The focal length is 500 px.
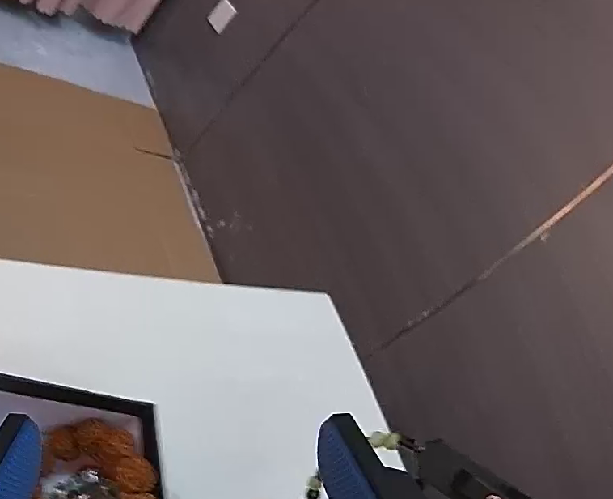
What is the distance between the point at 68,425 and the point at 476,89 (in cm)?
83.1

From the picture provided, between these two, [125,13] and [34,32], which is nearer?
[34,32]

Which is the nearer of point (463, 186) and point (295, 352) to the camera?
point (295, 352)

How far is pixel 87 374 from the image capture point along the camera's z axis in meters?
0.27

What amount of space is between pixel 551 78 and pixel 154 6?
4.321 ft

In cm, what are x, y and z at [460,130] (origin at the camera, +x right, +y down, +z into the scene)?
(27.9, -20.8, 83.5)

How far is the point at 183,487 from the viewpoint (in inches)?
10.75

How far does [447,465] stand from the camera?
19.3 cm

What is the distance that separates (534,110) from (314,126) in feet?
1.55

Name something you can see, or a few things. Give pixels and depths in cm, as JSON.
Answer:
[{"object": "black box", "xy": [50, 394], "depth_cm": 19.5}, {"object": "white table", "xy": [235, 342], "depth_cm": 38.8}]

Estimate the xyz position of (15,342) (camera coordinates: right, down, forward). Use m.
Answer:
(-0.165, 0.053, 0.247)

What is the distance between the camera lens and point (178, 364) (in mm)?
330

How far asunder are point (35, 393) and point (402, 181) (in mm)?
789

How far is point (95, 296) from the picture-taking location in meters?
0.31

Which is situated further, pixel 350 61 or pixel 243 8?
pixel 243 8

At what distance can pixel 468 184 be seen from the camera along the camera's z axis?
0.82m

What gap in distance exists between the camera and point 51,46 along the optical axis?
128.1 centimetres

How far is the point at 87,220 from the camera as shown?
961 millimetres
